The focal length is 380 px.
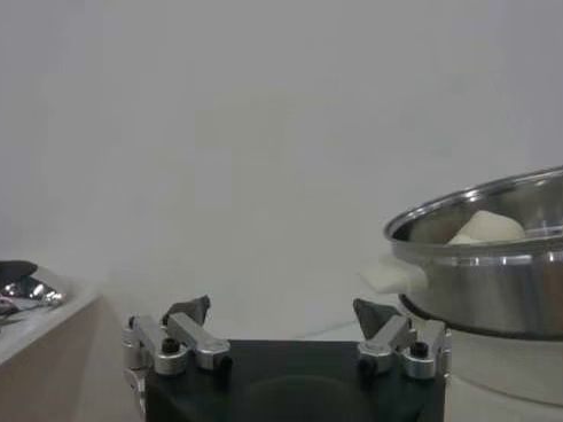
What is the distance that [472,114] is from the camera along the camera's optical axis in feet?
2.243

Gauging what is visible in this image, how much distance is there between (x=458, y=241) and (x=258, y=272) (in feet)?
1.209

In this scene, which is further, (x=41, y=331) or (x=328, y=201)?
(x=328, y=201)

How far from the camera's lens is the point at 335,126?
2.243 ft

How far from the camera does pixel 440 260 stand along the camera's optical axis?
308 millimetres

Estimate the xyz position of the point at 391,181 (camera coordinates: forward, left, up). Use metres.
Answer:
(0.695, -0.200, 0.053)

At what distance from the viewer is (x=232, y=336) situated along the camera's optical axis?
72.2 cm

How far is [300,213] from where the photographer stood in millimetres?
699

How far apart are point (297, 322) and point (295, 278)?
8.7cm

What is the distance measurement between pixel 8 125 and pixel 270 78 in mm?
491

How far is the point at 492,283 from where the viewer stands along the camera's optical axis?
28.2 centimetres

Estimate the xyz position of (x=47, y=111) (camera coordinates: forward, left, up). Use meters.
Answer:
(0.676, 0.430, 0.182)

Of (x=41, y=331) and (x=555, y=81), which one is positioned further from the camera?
(x=555, y=81)

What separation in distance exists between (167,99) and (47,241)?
356 millimetres

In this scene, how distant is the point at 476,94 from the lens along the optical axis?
0.680 metres

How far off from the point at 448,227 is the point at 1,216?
0.775m

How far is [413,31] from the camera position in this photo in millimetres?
668

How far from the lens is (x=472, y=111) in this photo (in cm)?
68.3

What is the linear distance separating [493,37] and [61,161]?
811mm

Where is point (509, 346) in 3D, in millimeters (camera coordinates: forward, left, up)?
(289, -173, -103)

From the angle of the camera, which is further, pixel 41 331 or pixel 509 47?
pixel 509 47
